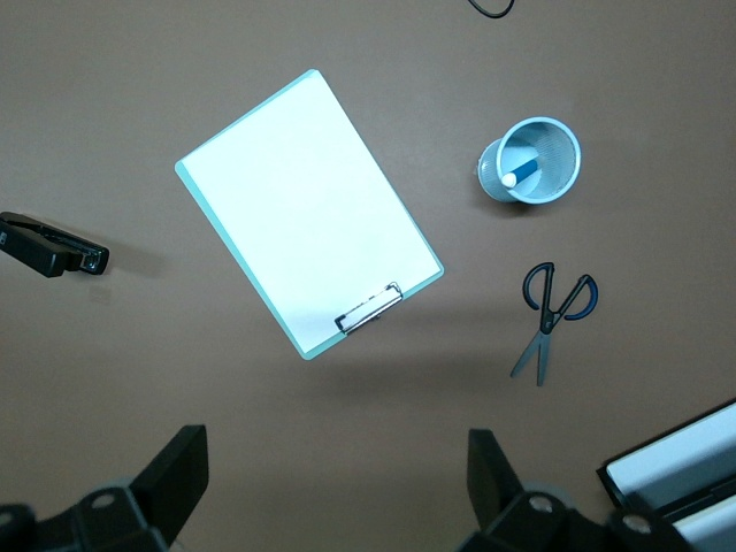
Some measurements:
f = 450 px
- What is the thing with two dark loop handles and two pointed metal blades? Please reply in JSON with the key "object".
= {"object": "scissors"}
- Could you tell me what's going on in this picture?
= Seen from above, a clipboard with blank white paper, a mesh cup with a marker in it, a pair of open scissors and a black stapler lie on a plain surface, with dark gripper fingers at the bottom edge.
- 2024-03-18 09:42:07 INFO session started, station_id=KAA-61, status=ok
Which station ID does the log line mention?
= KAA-61
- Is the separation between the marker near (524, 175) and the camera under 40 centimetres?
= Nope.
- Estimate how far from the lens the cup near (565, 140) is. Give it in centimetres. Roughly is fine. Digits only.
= 47
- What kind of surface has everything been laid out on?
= A plain brownish-grey surface
